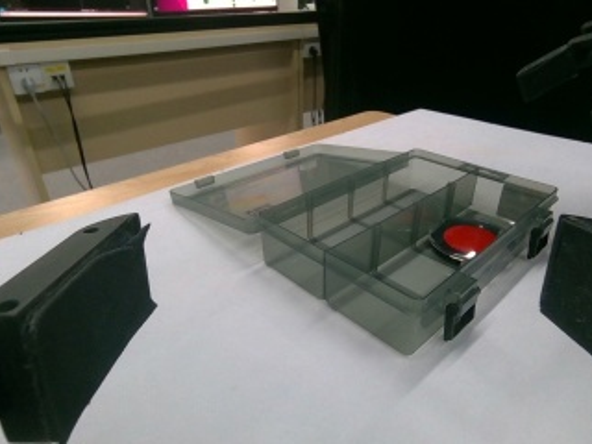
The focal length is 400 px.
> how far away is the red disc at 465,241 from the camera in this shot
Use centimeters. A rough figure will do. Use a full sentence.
The red disc at 465,241 has a depth from the camera of 30 cm.
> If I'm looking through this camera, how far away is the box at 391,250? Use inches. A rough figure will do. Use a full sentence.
From the lens, the box at 391,250 is about 12 in away.
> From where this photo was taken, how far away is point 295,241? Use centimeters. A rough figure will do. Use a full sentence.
The z-distance from the camera to point 295,241 is 25 cm.
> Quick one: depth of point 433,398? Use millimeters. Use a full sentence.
Point 433,398 has a depth from the camera of 197 mm.
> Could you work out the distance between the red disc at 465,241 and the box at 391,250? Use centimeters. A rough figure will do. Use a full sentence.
The red disc at 465,241 and the box at 391,250 are 6 cm apart.
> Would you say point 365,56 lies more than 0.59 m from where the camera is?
yes
